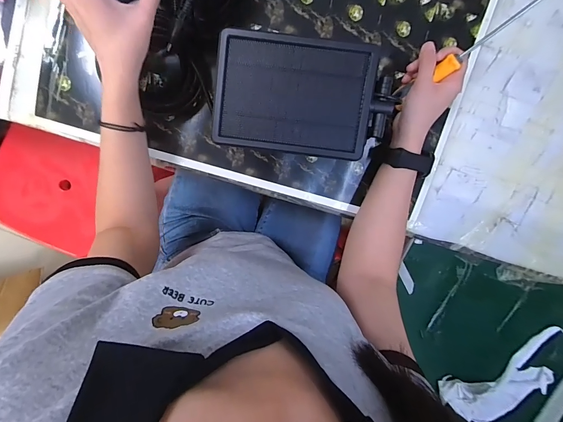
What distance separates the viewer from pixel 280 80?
32.5 centimetres

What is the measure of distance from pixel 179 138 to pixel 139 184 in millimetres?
95

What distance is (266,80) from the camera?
1.066 feet

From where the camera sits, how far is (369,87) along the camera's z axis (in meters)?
0.325

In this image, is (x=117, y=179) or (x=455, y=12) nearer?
(x=117, y=179)

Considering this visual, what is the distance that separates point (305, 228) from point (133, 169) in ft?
1.223

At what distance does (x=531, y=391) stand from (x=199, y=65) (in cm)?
77.6

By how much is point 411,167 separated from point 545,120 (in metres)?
0.234

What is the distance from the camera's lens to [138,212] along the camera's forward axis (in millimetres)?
392

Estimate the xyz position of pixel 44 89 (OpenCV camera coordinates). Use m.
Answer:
(-0.330, -0.168, 0.404)

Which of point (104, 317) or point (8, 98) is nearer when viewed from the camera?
point (104, 317)

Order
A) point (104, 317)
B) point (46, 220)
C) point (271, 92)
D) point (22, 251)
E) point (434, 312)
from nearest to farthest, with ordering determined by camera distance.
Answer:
point (104, 317)
point (271, 92)
point (434, 312)
point (46, 220)
point (22, 251)

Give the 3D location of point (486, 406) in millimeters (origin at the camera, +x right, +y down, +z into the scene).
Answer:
(344, 331, 566)

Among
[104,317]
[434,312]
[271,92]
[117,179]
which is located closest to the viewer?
[104,317]

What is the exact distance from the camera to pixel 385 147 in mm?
460

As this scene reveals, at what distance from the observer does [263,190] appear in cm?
47.6

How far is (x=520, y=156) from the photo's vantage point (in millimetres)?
494

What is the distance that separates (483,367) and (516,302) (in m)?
0.128

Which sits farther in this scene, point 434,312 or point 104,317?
point 434,312

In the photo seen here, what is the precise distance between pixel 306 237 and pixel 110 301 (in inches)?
17.83

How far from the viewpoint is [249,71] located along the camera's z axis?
322 millimetres

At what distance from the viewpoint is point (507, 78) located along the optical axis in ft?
1.555

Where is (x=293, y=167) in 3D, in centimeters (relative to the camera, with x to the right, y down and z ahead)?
(1.6, -6.6, 47.0)
